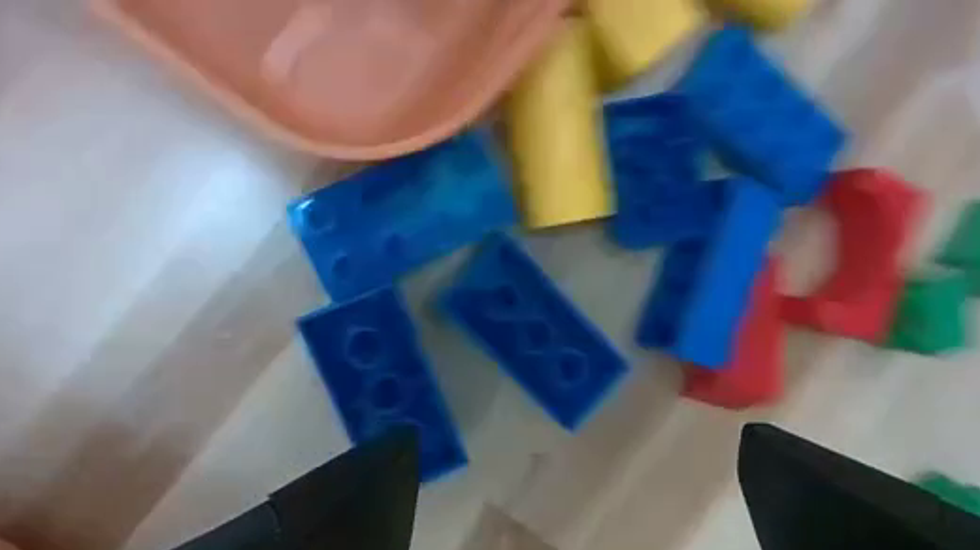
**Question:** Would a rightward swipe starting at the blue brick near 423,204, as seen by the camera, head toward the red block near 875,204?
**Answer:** Yes.

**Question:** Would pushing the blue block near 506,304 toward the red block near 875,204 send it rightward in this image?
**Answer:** Yes.

